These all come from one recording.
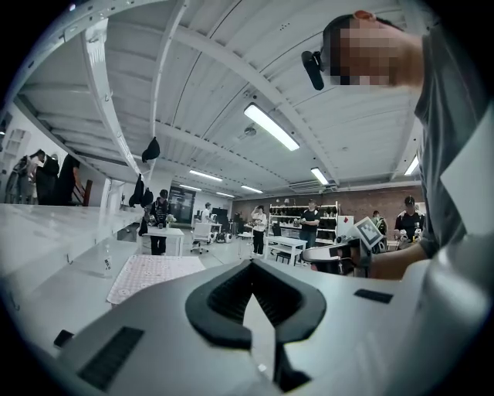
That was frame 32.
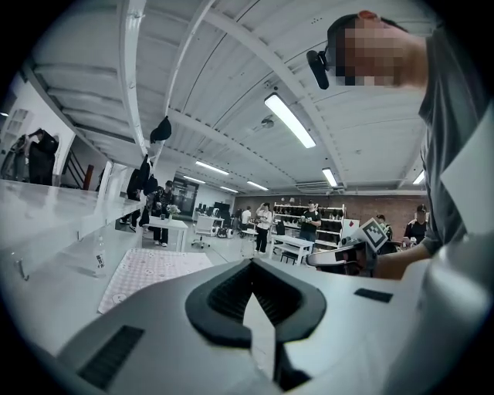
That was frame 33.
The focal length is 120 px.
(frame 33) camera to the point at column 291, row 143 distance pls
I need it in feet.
approximately 7.9 feet
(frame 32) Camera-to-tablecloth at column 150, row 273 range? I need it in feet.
approximately 2.1 feet
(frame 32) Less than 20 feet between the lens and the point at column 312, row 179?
yes
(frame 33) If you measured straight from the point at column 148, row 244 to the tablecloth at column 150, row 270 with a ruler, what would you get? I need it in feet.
approximately 7.6 feet
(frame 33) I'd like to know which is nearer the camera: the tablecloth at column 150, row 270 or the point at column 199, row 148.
the tablecloth at column 150, row 270
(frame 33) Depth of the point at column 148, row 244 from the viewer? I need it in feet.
approximately 6.8 feet
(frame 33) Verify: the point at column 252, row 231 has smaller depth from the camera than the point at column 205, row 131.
no
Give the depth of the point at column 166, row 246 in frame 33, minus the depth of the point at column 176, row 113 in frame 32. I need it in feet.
2.0 feet
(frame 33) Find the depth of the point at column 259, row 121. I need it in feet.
approximately 6.4 feet
